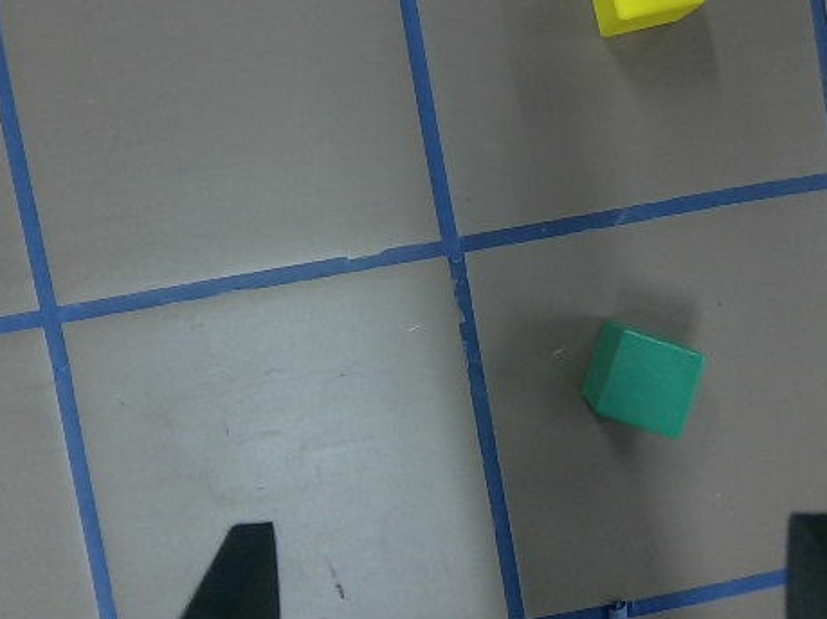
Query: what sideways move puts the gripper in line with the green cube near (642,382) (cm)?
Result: 8.3 centimetres to the right
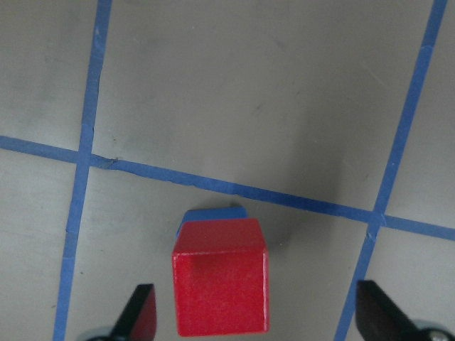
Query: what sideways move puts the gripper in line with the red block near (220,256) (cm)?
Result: 1.6 centimetres to the left
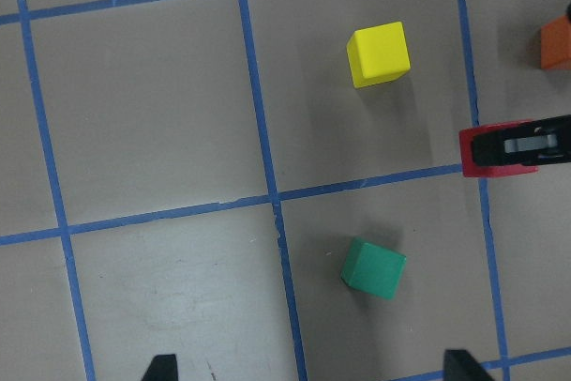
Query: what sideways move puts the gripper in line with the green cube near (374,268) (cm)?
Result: 8.9 centimetres to the right
